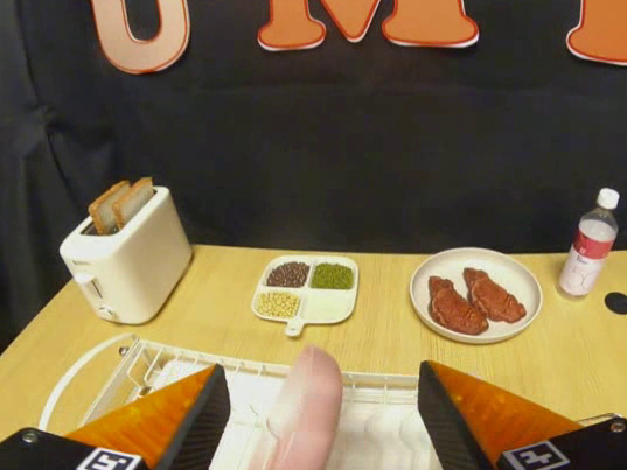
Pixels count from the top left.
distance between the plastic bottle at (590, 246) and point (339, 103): 0.435 m
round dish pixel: (474, 296)
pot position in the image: not in this picture
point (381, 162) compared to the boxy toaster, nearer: the boxy toaster
